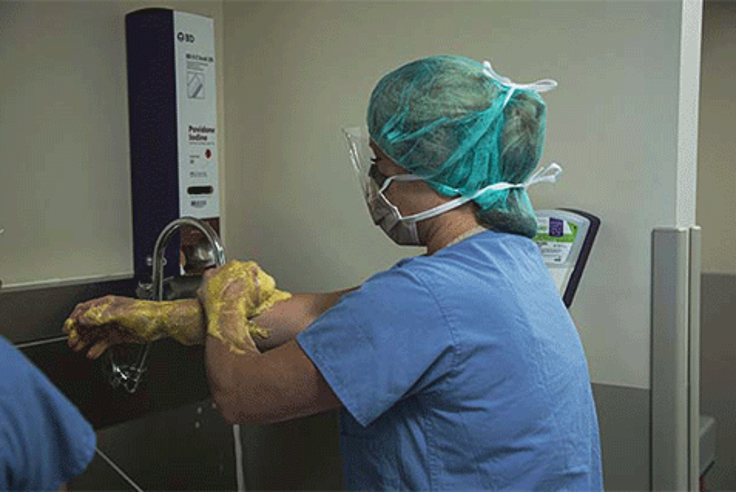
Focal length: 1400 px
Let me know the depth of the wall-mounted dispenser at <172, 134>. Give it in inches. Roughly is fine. Close to 89 in.
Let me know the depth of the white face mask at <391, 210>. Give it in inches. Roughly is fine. Close to 70 in.
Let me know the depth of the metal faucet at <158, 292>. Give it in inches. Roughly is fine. Close to 83 in.
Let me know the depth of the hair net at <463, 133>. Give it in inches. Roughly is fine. Close to 68 in.
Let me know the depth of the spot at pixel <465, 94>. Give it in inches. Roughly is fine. Close to 68 in.
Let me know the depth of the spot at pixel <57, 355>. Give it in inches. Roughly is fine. Close to 85 in.
